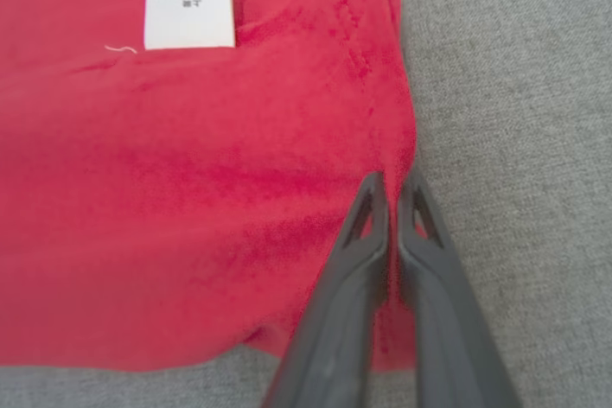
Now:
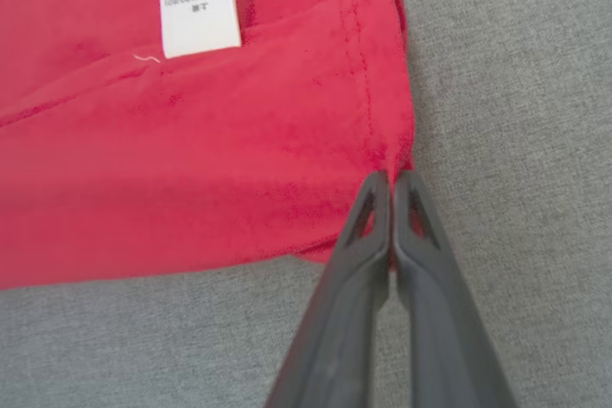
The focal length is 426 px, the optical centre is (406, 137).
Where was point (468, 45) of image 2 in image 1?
[536, 244]
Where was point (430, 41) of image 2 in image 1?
[487, 231]
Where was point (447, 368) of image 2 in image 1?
on the gripper
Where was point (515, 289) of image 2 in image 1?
out of view
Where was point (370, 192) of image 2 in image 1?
on the gripper
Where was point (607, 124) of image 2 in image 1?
out of view
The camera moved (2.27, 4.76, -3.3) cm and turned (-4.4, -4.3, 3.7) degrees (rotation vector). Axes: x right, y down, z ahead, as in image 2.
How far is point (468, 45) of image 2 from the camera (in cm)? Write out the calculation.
Match in image 1: (536, 244)
Lens distortion: small
Corrected for the turn = (536, 244) rotated by (4.4, 4.3, -3.7) degrees = (575, 203)
Shift in y = 203 - 45 = 158 px
Pixels from centre = 203 - 137 = 66 px
Depth = (focal length * move down - pixels from centre * move ahead) / shift = (426 * 4.76 - 66 * (-3.3)) / 158 = (2027.76 - (-217.8)) / 158 = 2245.56 / 158 = 14.2 cm
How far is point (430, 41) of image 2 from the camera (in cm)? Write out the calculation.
Match in image 1: (487, 231)
Lens distortion: small
Corrected for the turn = (487, 231) rotated by (4.4, 4.3, -3.7) degrees = (524, 192)
Shift in y = 192 - 41 = 151 px
Pixels from centre = 192 - 137 = 55 px
Depth = (focal length * move down - pixels from centre * move ahead) / shift = (426 * 4.76 - 55 * (-3.3)) / 151 = (2027.76 - (-181.5)) / 151 = 2209.26 / 151 = 14.6 cm
